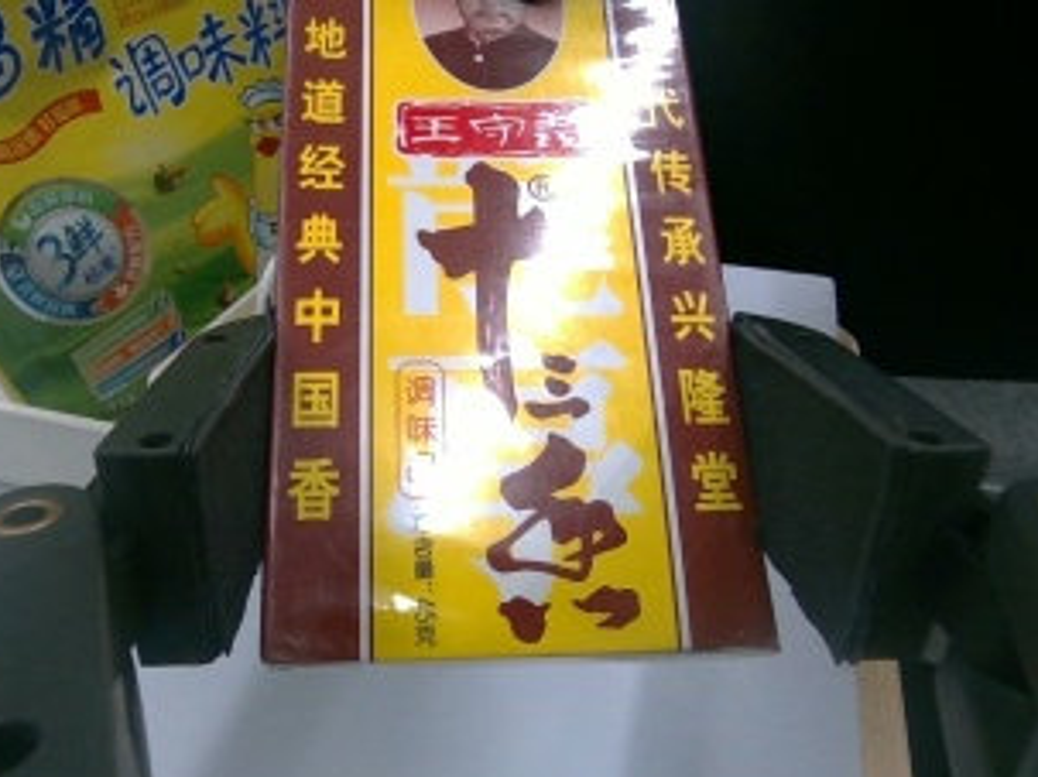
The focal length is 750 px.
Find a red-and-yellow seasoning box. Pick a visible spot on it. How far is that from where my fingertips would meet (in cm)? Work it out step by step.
Where the fingertips would meet: at (488, 379), depth: about 10.8 cm
Red-and-yellow seasoning box: at (512, 515), depth: about 8.0 cm
Forward = object depth - fingertip depth = 8.0 - 10.8 = -2.8 cm
Right of the fingertips: about 0.1 cm
Down from the fingertips: about 1.6 cm
Total distance = sqrt(forward^2 + right^2 + down^2) = sqrt((-2.8)^2 + 0.1^2 + 1.6^2) = 3.2 cm
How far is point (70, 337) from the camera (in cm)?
22.1
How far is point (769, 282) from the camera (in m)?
0.348
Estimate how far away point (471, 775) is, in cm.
17.5
